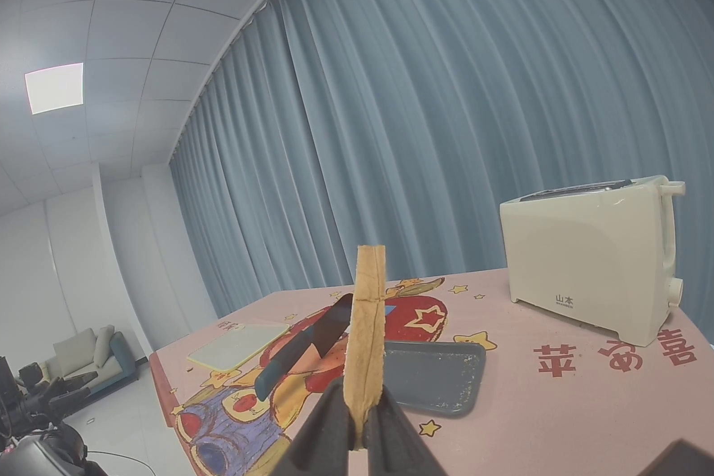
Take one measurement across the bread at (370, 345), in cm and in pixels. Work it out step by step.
True span ≈ 1.3 cm
Edges: (347, 344), (384, 346)
Apparent span = √((384 − 347)² + (346 − 344)²) = 37 px
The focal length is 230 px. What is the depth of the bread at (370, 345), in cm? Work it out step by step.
Distance = focal length × true span ÷ apparent span = 230 × 1.3 ÷ 37 = 8.1 cm
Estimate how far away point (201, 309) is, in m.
3.25
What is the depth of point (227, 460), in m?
0.18
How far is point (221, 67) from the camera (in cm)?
160.4
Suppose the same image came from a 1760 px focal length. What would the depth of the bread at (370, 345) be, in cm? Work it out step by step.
Distance = focal length × true span ÷ apparent span = 1760 × 1.3 ÷ 37 = 61.8 cm
